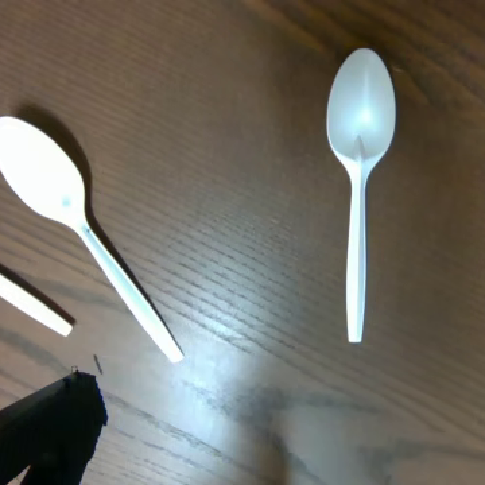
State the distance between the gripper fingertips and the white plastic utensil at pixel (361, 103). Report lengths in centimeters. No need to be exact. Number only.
18
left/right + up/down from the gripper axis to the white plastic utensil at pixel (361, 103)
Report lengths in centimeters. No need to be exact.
3 right / 4 up
